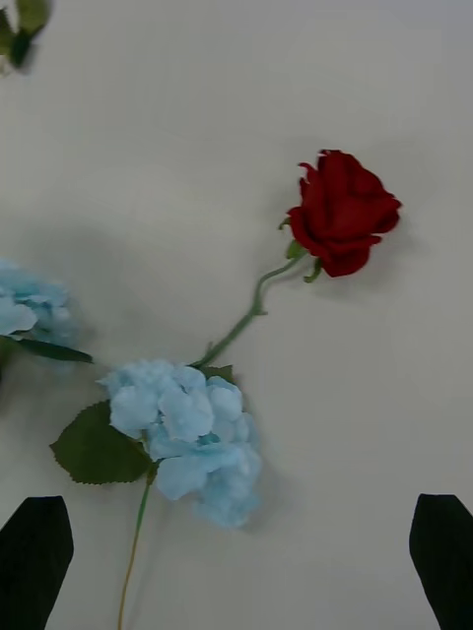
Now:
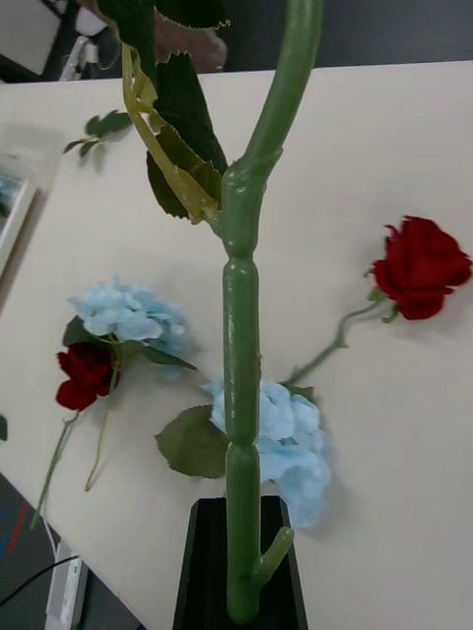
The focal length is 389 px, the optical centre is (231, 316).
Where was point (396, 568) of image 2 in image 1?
[339, 550]
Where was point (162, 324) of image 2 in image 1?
[39, 308]
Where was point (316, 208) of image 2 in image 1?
[216, 149]
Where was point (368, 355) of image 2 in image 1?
[290, 321]
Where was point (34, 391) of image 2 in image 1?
out of view
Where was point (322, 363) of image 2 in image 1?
[240, 336]
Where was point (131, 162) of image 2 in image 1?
out of view
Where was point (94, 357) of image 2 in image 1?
out of view
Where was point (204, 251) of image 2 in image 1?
[86, 212]
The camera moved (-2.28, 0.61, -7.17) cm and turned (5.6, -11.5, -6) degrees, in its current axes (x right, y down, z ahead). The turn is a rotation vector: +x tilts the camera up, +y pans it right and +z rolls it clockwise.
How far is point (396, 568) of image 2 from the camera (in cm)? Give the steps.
In image 1: (339, 550)
Lens distortion: small
With the camera's turn undone = (339, 550) rotated by (-5.6, 11.5, 6) degrees = (409, 643)
Parallax in y = 643 - 568 = 75 px
Pixels from centre = 643 - 316 = 327 px
Depth = (focal length * move down - pixels from centre * move ahead) / parallax = (389 * 0.61 - 327 * (-7.17)) / 75 = (237.29 - (-2344.59)) / 75 = 2581.88 / 75 = 34.4 cm
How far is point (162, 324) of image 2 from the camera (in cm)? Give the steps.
In image 1: (39, 308)
Lens distortion: small
With the camera's turn undone = (39, 308) rotated by (-5.6, 11.5, 6) degrees = (128, 331)
Parallax in x = 128 - 162 = -34 px
Pixels from centre = 128 - 231 = -103 px
Depth = (focal length * move right - pixels from centre * move ahead) / parallax = (389 * (-2.28) - (-103) * (-7.17)) / (-34) = (-886.92 - 738.51) / (-34) = -1625.43 / (-34) = 47.8 cm
